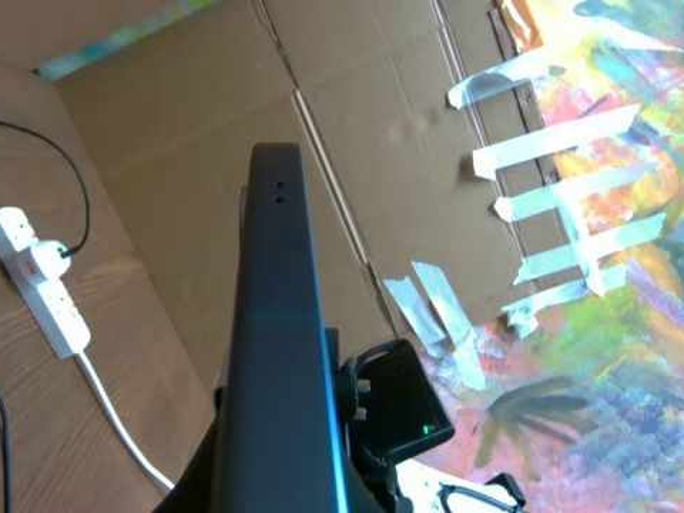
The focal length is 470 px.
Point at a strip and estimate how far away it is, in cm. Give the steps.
Pixel: (574, 133)
Endpoints: (473, 167), (632, 118)
Size in the image = sqrt((632 - 473)^2 + (167 - 118)^2) = 166 px
Real size ≈ 32.7 cm
Distance from the camera = focal length * real size / size in the image = 470 * 32.7 / 166 = 92.6 cm
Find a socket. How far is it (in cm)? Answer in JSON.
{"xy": [9, 228], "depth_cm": 57.3}
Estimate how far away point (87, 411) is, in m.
0.618
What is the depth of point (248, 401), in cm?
6.5
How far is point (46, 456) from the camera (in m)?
0.516
